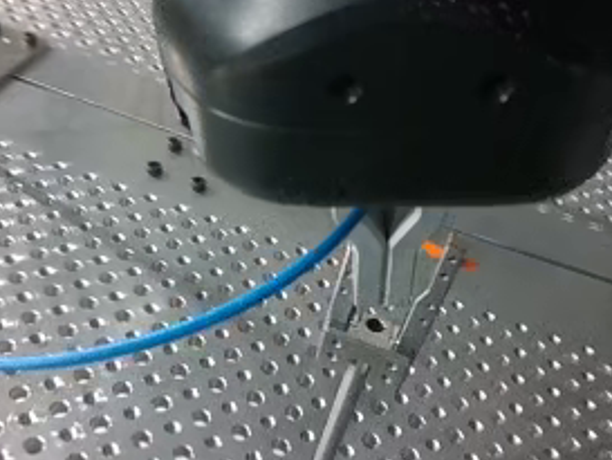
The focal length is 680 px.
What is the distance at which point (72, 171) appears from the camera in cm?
43.5

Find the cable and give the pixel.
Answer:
(126, 351)

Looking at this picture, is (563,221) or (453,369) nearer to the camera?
(453,369)

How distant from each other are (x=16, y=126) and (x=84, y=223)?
10.2 cm

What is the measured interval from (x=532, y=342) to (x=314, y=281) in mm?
134

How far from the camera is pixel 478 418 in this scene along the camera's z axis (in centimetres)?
34.9

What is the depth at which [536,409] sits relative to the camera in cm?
36.0

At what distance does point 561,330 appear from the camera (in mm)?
410

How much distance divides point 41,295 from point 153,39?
283mm

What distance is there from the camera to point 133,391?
1.074ft

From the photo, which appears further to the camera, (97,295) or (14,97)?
(14,97)

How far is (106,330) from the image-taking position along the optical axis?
0.351 m

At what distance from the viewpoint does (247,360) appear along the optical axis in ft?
1.154

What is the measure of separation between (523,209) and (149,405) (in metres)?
0.305

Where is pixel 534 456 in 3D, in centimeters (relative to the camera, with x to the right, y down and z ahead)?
(11.5, 11.4, 33.7)

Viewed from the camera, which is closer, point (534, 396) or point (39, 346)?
point (39, 346)

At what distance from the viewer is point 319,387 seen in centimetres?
34.7

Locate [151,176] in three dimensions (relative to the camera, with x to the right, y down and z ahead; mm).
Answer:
(-100, -35, 446)
